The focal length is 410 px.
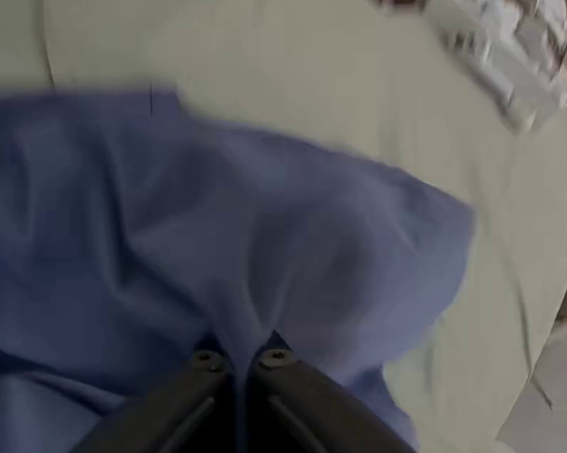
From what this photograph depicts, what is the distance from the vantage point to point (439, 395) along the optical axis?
0.846ft

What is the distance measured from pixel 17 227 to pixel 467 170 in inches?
15.52

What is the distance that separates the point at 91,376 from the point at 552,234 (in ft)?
1.549

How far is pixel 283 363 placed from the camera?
0.310 ft

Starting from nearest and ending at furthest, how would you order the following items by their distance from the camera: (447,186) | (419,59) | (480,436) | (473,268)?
(480,436) → (473,268) → (447,186) → (419,59)

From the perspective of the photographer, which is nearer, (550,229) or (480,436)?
(480,436)

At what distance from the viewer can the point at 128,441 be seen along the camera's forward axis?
2.55 inches

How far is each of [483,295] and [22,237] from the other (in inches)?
13.09

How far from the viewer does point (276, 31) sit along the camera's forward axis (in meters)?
0.381

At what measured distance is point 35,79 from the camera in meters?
0.241

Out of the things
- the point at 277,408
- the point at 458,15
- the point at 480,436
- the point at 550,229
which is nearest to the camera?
the point at 277,408

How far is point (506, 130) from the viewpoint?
0.485 metres

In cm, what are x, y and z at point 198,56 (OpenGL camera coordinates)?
(-7.0, 14.3, -31.6)

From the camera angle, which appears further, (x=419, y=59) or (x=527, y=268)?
(x=419, y=59)

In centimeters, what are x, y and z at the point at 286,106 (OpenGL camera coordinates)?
(0.3, 9.9, -32.9)

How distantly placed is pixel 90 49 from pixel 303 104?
0.184 metres

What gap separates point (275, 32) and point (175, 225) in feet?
0.918

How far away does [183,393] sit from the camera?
0.082 metres

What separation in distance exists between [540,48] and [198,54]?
1.923 ft

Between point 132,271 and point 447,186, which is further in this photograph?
point 447,186

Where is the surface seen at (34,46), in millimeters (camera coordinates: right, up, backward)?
(-192, 135, -253)

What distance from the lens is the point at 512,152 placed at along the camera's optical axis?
0.460 metres

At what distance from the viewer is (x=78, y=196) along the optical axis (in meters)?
0.180
